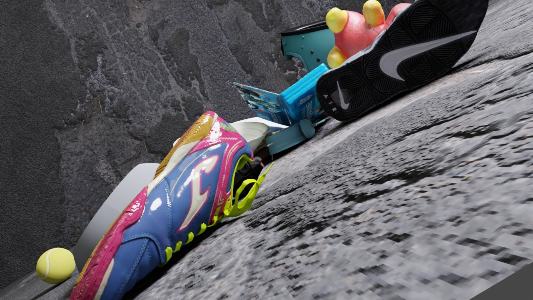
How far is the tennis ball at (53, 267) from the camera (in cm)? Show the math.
Endpoints: (36, 266), (75, 266)
True size ≈ 7.5 cm
Size in the image = 75 - 36 = 39 px
Focal length ≈ 380 px
Distance from the camera = focal length × true size / size in the image = 380 × 7.5 / 39 = 73.1 cm
